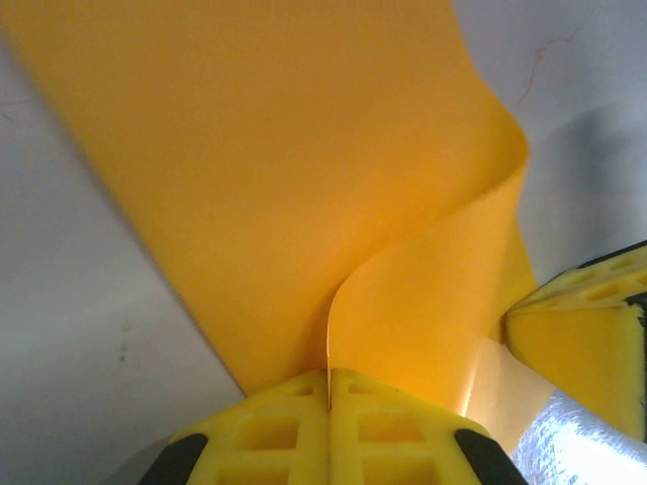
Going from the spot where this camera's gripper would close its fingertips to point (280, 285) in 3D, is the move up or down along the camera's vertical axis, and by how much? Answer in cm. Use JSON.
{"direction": "up", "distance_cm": 2.5}

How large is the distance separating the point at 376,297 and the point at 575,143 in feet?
0.351

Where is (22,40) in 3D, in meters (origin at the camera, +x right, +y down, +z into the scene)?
(-0.047, -0.031, 0.061)

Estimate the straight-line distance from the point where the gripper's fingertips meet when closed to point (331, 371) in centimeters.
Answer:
0.9

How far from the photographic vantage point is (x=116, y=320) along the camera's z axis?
71 mm

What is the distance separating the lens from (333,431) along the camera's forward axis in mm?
64

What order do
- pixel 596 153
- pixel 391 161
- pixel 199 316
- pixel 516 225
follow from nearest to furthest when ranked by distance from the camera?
1. pixel 199 316
2. pixel 391 161
3. pixel 516 225
4. pixel 596 153

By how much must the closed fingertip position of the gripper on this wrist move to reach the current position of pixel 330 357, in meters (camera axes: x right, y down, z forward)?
(0.000, -0.008, 0.001)

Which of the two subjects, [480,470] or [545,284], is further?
[545,284]

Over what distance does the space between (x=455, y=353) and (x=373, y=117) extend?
7.2 centimetres

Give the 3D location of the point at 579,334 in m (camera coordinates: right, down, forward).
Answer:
(0.069, 0.025, 0.107)

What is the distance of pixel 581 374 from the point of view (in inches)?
4.23

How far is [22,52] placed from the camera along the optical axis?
2.42 inches

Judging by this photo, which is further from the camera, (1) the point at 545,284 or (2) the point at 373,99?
(1) the point at 545,284

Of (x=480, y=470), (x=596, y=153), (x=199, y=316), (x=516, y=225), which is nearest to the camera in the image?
(x=480, y=470)

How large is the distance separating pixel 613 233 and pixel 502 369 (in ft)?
0.288

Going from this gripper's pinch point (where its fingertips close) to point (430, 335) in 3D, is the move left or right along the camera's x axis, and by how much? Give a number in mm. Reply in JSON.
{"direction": "right", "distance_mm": 28}

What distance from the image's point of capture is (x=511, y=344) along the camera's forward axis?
0.128 m

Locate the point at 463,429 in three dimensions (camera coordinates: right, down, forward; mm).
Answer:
(22, 30, 63)

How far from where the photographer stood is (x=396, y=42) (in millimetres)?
100

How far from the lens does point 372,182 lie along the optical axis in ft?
0.322

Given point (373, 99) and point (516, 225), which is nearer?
point (373, 99)

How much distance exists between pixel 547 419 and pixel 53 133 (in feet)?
0.592

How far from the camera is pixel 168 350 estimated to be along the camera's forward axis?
0.251 feet

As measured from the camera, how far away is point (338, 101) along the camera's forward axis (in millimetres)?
92

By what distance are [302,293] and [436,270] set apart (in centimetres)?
4.2

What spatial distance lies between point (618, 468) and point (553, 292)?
0.423 ft
